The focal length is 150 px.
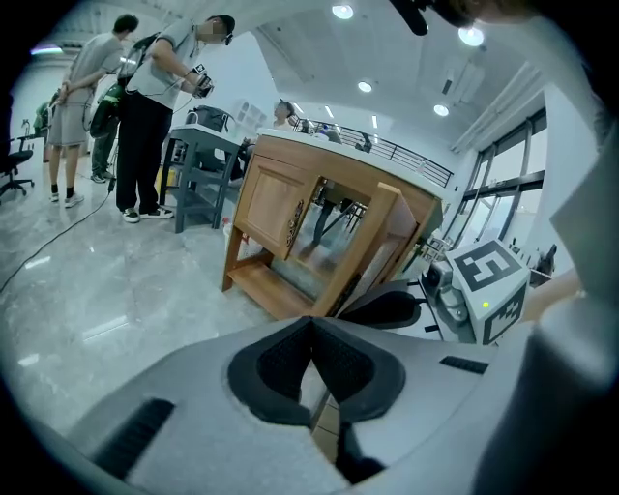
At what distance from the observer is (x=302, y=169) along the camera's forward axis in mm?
389

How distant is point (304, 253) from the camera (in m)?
0.53

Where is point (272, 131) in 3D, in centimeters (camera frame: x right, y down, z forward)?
(-12.2, -38.1, 40.9)

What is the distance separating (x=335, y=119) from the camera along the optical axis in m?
5.28

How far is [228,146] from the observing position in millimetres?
881

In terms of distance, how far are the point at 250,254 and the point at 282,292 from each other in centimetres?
28.4

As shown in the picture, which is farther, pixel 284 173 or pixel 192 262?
pixel 192 262

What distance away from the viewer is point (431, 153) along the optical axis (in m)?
3.99

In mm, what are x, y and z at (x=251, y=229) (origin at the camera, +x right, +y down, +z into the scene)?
(-206, -55, 507)

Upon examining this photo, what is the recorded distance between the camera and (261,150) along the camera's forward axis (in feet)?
1.43

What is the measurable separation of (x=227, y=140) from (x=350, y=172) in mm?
1035

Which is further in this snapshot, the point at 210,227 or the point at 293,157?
the point at 210,227

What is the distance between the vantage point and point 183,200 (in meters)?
0.82

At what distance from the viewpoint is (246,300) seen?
0.71 meters

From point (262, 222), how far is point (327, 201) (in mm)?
258

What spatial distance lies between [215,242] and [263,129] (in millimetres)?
913

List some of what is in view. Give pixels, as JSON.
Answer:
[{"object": "open door", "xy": [372, 241]}]

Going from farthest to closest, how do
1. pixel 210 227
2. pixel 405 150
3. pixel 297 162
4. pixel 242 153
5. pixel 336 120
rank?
pixel 336 120 > pixel 405 150 > pixel 242 153 > pixel 210 227 > pixel 297 162
